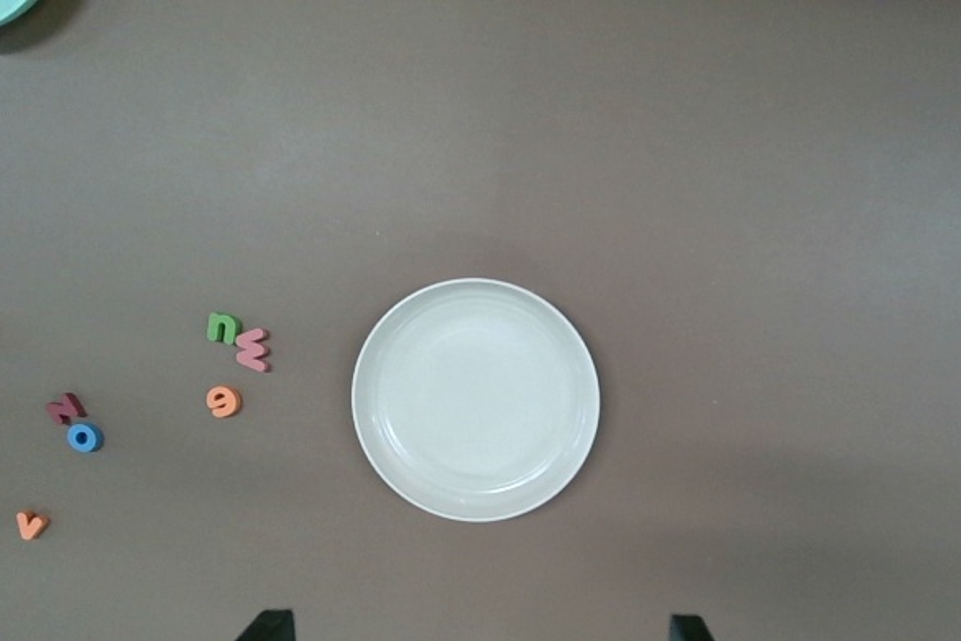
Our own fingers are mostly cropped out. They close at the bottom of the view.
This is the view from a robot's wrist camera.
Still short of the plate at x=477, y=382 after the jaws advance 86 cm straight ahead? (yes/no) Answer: no
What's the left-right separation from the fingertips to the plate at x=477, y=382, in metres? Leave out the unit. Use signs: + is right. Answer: -0.029
